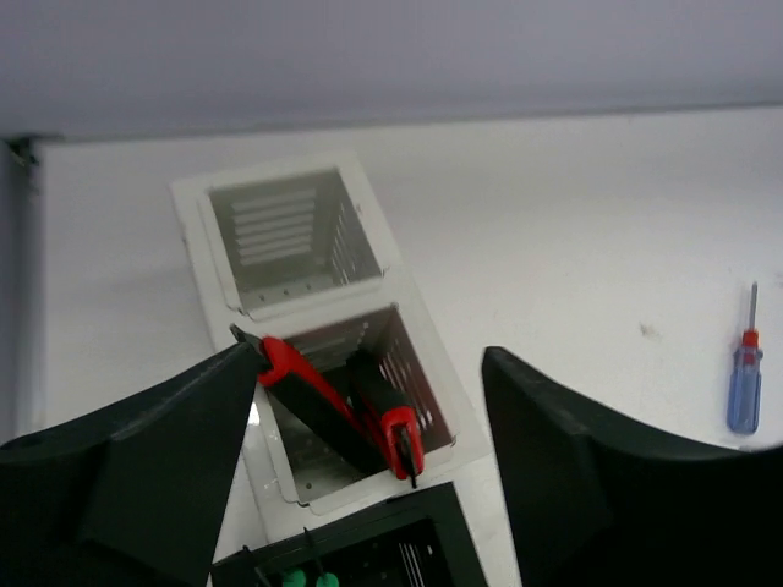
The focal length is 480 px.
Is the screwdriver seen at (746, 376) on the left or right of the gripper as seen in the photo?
Confirmed: right.
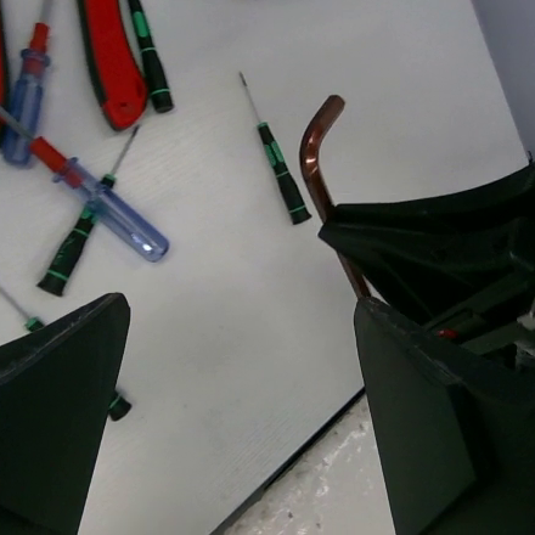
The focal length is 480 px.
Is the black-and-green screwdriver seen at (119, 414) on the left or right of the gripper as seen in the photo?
Confirmed: left.
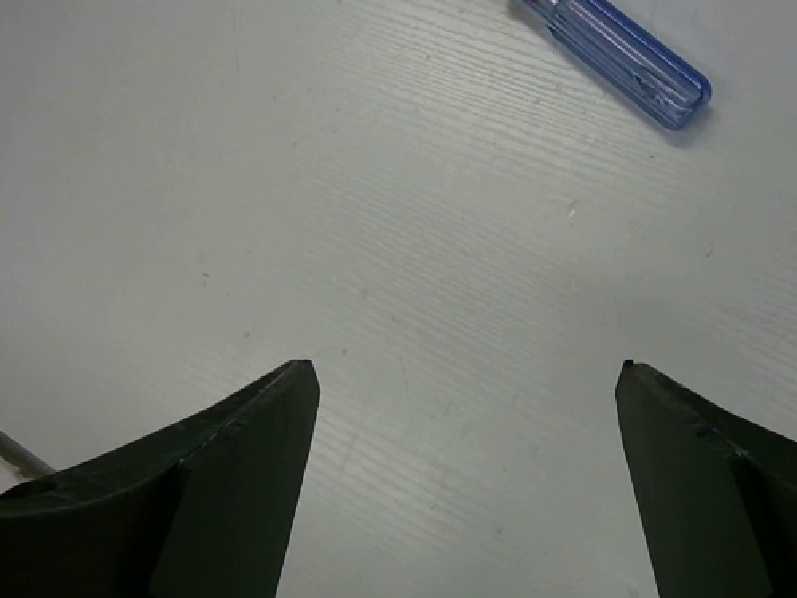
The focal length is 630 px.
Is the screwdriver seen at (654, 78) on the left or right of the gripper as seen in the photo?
Confirmed: right.
